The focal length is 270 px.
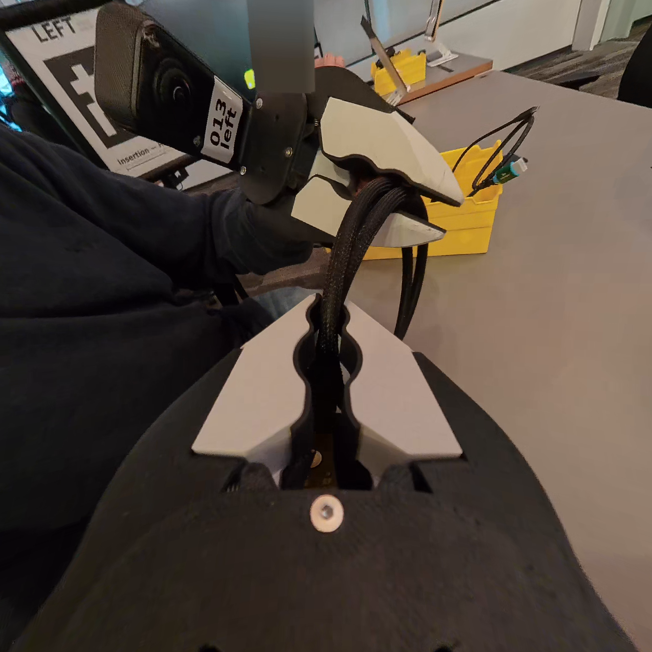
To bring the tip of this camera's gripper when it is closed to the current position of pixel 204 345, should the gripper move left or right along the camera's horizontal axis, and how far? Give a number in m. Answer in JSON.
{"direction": "left", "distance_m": 0.158}

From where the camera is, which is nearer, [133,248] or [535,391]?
[535,391]

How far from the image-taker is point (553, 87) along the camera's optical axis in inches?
36.08

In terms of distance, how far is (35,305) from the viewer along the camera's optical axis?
0.820 feet

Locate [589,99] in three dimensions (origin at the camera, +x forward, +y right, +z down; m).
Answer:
(0.752, 0.724, -0.623)

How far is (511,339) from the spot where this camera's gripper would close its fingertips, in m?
0.29

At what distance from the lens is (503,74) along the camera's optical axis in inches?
49.06

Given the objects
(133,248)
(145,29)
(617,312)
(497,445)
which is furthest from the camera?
(133,248)

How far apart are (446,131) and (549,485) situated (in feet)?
3.60

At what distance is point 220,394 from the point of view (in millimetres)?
78

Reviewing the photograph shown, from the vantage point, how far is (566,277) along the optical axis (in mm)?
366

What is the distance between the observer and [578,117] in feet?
2.29

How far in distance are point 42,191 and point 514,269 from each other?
60.2cm

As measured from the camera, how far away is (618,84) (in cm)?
246.0

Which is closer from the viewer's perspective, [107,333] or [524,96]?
[107,333]

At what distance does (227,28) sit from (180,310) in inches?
150.43

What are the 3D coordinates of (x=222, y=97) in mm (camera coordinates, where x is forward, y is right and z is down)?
(159, -60, -133)

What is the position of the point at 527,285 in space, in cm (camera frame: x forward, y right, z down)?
(37.7, 27.8, -5.5)

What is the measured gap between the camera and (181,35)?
267.8cm

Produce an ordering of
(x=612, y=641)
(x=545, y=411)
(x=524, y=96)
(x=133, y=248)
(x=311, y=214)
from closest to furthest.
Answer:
(x=612, y=641) → (x=311, y=214) → (x=545, y=411) → (x=133, y=248) → (x=524, y=96)

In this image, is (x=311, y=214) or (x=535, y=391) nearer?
(x=311, y=214)

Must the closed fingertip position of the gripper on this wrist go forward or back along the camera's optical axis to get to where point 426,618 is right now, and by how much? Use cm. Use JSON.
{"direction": "back", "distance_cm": 11.4}

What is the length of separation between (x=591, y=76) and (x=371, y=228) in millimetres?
1662

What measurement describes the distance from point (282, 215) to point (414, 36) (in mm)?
5313

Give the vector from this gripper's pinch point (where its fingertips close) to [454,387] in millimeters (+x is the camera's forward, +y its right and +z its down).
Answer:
(-71, 38, 33)

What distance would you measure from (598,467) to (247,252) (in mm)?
429

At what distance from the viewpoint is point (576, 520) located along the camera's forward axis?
8.22 inches
